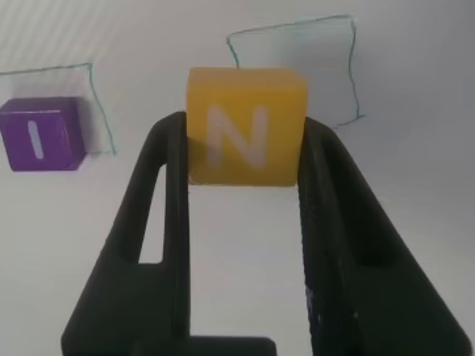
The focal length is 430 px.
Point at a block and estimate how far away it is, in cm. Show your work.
Location: (246, 103)
Endpoints: (187, 127), (303, 127)
Size in the image = 303 - 187 = 116 px
Physical size: about 3.0 cm
Depth = focal length * physical size / size in the image = 430 * 3.0 / 116 = 11.1 cm
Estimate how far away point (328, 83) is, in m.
0.180
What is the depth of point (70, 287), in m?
0.236
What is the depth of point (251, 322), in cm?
24.4
